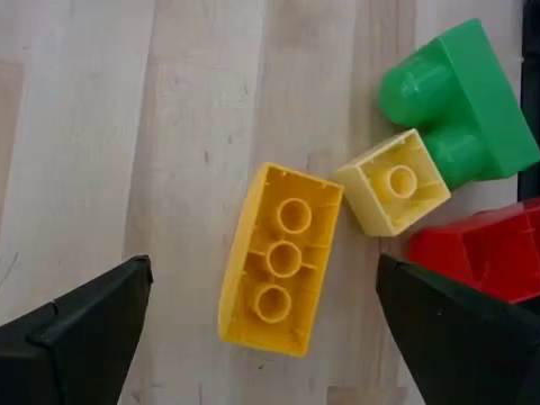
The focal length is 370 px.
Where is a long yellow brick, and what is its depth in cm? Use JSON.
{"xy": [280, 259], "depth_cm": 12.0}
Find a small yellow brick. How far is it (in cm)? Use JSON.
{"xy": [395, 181], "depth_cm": 13.5}
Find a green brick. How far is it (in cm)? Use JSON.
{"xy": [464, 96], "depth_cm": 13.5}
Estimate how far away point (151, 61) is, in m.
0.138
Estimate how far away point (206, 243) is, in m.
0.139
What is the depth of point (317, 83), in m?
0.152
